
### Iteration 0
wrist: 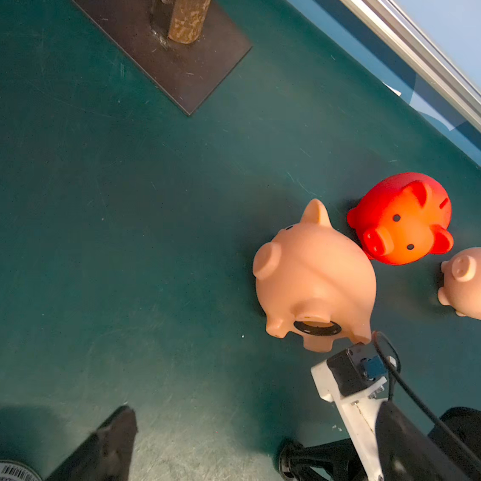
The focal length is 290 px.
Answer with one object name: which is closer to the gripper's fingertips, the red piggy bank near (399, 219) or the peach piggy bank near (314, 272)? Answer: peach piggy bank
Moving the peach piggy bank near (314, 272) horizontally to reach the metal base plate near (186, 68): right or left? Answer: left

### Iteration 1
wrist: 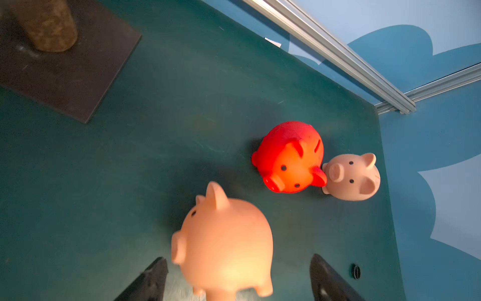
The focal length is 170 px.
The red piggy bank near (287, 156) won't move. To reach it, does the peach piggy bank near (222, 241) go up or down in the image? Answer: up
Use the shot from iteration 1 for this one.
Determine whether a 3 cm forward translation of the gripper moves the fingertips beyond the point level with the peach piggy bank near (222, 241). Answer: No.
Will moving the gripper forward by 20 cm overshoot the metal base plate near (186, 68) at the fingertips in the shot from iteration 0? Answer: No.
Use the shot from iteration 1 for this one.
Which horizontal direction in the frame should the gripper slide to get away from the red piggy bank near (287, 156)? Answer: left
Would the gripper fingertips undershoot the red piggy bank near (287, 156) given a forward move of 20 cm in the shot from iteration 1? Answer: No.
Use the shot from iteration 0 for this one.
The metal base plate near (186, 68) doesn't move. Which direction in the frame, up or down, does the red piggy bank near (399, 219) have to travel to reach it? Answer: up
